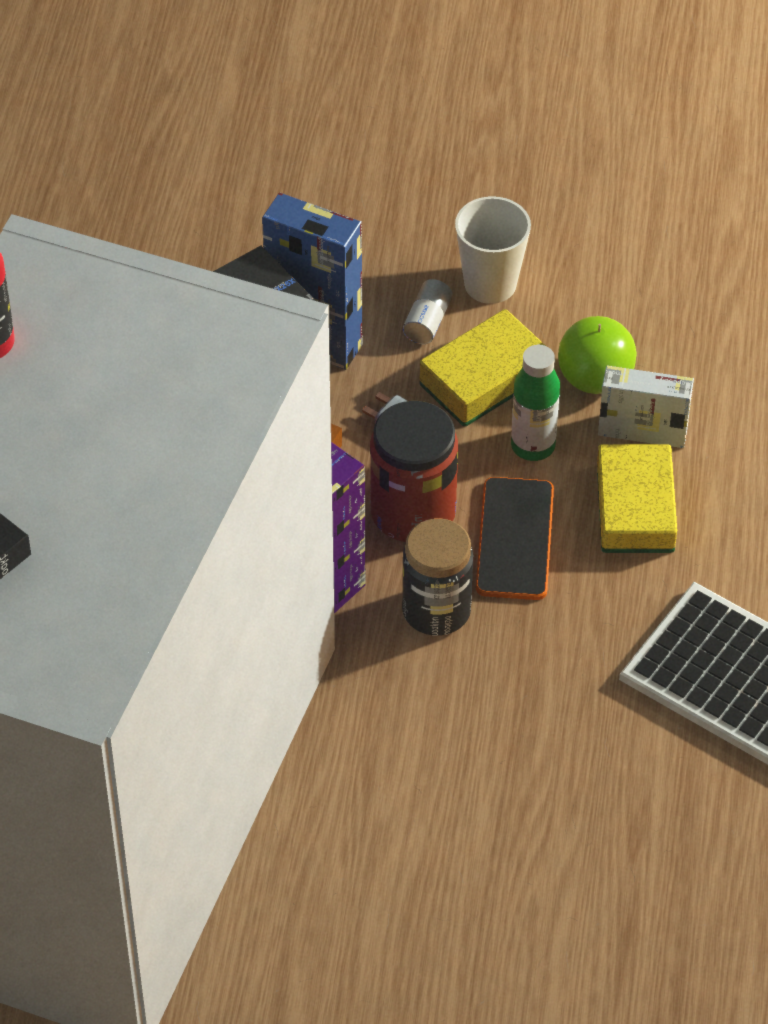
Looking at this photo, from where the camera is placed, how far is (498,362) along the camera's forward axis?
9.985ft

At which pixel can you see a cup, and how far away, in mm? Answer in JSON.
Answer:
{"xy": [492, 247], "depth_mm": 3151}

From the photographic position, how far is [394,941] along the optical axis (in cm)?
268.9

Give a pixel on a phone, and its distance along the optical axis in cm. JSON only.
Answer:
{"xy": [515, 538], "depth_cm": 294.7}

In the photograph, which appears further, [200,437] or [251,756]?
[251,756]

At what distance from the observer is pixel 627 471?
116.72 inches

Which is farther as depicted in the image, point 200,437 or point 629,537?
point 629,537

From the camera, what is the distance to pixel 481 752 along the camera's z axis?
2809 millimetres

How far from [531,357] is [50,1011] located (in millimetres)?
775

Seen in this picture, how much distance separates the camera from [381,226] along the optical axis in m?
3.205

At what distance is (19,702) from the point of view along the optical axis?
7.434ft

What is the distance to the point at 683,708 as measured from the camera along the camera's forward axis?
2823mm

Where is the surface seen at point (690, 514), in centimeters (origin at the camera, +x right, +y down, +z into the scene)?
(29.8, 0.2, 297.6)

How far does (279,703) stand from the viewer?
2.727m

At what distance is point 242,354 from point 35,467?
19.7 cm

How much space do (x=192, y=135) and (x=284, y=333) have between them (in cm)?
85.0

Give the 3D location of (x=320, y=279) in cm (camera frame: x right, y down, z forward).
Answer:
(-6.2, -22.7, 299.4)

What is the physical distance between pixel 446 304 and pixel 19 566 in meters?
0.879

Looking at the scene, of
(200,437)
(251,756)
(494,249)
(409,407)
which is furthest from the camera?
(494,249)
